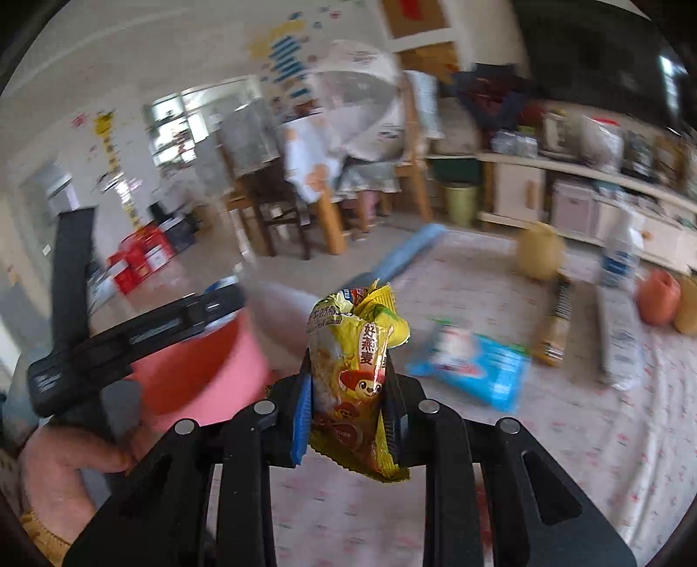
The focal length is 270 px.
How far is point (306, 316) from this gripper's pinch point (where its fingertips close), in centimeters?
25.7

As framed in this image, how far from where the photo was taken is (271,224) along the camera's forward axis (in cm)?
159.7

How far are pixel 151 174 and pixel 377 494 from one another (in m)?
3.49

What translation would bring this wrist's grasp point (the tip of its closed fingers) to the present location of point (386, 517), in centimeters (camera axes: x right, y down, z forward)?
(2.6, 14.1, 2.1)

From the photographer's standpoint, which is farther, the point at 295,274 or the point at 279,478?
the point at 295,274

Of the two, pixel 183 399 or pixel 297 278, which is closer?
pixel 183 399

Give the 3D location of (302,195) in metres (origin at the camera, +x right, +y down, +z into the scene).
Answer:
(-0.246, -0.476, 1.301)

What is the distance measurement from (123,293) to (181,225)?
1031 mm

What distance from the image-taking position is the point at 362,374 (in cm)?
9.4

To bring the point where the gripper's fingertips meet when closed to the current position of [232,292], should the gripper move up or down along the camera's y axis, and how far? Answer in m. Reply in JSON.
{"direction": "up", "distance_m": 0.034}

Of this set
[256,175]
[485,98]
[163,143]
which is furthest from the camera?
[163,143]

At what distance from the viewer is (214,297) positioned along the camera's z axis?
15.1 centimetres

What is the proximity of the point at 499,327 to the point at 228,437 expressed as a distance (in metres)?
0.30

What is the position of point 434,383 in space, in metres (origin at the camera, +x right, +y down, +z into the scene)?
(0.083, 0.094, 0.246)

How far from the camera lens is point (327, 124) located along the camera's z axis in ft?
3.49

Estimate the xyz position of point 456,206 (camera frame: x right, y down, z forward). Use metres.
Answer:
(0.601, -0.471, 1.396)

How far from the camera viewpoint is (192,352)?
1.256 feet

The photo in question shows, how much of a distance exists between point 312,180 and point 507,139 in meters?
0.98

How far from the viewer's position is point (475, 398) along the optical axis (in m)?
0.22

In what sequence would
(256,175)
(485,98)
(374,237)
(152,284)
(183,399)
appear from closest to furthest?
(183,399) → (485,98) → (256,175) → (374,237) → (152,284)

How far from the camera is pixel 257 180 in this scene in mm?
1375

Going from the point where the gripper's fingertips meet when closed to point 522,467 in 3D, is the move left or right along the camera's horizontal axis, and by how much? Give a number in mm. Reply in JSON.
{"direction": "right", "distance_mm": 41}

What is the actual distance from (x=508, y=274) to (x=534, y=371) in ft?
0.57

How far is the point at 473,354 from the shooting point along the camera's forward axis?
0.23 meters

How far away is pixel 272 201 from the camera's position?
1.44 m

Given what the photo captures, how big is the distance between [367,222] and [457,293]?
1423 millimetres

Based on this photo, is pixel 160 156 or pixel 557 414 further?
pixel 160 156
